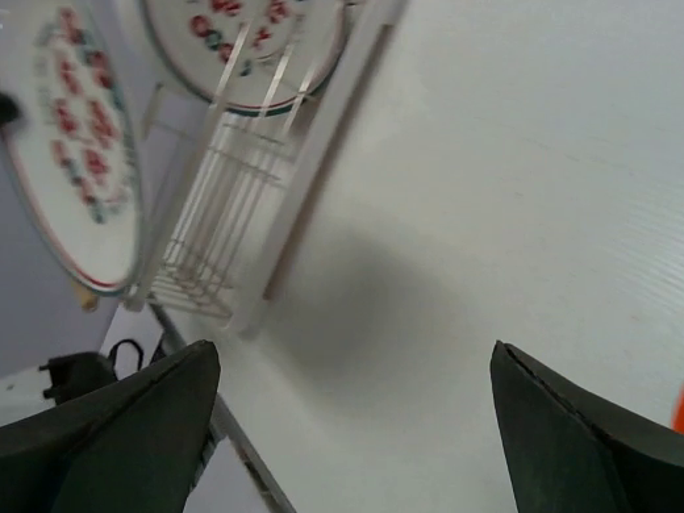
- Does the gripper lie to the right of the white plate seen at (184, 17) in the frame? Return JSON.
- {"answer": true}
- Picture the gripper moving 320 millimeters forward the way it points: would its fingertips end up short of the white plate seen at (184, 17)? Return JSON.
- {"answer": true}
